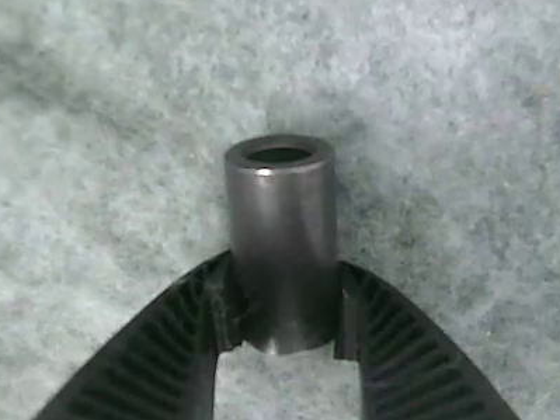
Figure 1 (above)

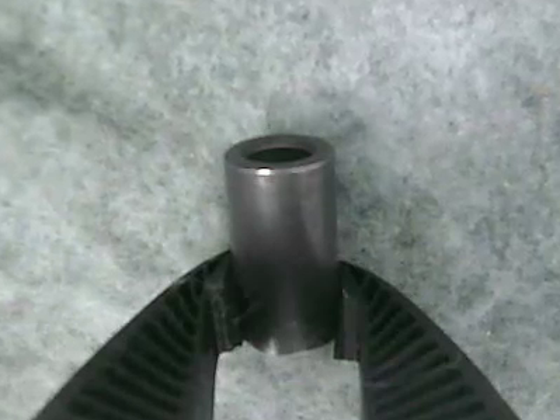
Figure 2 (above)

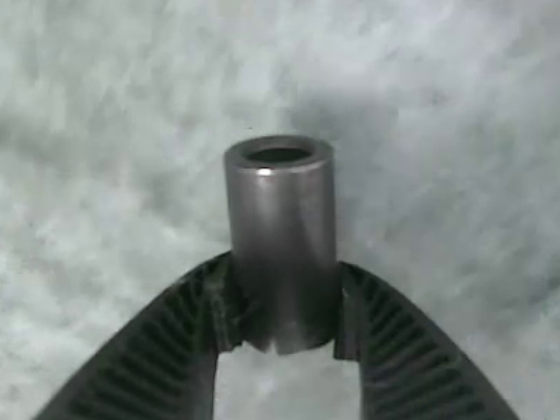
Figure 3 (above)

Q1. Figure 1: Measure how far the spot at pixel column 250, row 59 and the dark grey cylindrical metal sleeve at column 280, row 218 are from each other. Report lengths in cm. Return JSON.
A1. {"value_cm": 3.0}

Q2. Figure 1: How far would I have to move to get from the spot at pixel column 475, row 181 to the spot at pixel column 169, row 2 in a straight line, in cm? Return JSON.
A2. {"value_cm": 6.4}

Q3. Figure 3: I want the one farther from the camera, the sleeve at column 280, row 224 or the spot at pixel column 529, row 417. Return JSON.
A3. {"value": "spot at pixel column 529, row 417"}

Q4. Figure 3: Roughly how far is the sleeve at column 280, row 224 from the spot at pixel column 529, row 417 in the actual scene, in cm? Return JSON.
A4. {"value_cm": 8.0}

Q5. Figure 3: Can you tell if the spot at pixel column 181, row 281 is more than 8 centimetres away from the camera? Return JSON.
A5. {"value": true}

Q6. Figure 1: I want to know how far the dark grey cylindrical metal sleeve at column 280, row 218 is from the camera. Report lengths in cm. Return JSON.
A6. {"value_cm": 10.3}

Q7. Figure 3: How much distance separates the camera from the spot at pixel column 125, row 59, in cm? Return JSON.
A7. {"value_cm": 11.8}

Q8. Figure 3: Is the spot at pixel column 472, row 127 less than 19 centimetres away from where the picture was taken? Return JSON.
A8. {"value": true}

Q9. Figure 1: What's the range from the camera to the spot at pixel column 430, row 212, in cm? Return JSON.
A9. {"value_cm": 12.0}

